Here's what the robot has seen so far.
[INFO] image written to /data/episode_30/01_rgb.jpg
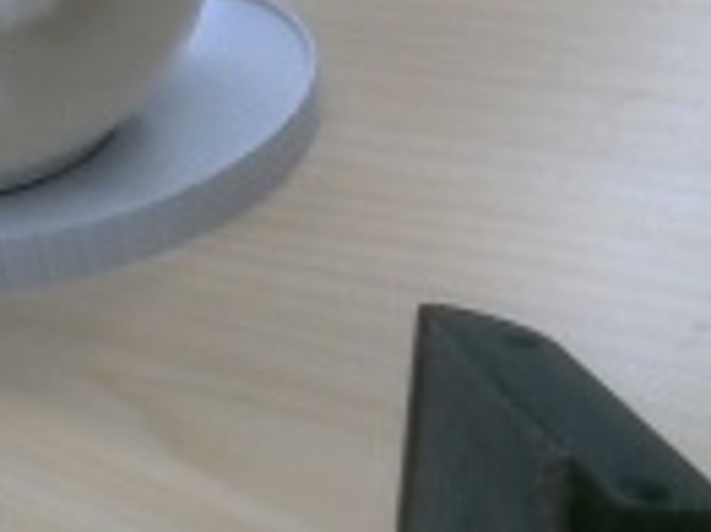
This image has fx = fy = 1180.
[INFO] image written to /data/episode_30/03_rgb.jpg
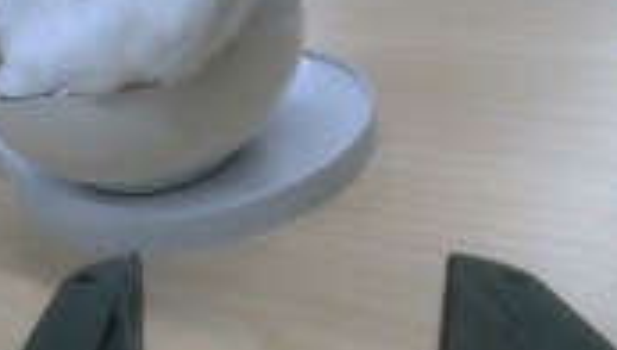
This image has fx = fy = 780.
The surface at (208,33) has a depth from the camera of 9.1 inches.
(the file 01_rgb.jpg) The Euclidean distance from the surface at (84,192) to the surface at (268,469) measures 4.0 inches.
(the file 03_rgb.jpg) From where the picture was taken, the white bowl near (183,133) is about 10.8 inches away.
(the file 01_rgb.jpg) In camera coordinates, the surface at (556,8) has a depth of 15.8 inches.
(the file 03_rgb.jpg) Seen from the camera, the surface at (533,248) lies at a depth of 10.7 inches.
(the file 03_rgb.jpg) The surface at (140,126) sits 10.4 inches from the camera.
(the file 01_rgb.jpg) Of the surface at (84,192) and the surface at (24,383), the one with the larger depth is the surface at (84,192).
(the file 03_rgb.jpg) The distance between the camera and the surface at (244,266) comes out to 11.1 inches.
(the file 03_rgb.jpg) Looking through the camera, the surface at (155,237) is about 11.5 inches away.
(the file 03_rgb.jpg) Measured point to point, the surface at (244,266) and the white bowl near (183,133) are 2.1 inches apart.
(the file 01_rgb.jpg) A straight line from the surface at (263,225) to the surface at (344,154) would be 1.5 inches long.
